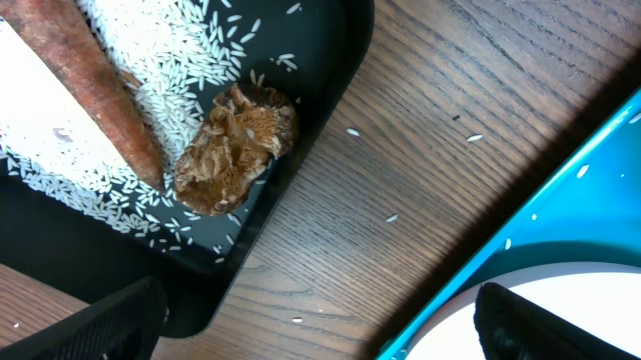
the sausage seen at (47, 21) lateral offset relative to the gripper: Left 10.5 cm
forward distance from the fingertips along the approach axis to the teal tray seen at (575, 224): 6.2 cm
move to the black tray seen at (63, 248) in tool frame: Left 13.5 cm; down 3.5 cm; forward 6.6 cm
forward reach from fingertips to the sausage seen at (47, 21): 6.8 cm
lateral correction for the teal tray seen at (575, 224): Right
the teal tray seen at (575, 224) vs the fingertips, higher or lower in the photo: Higher
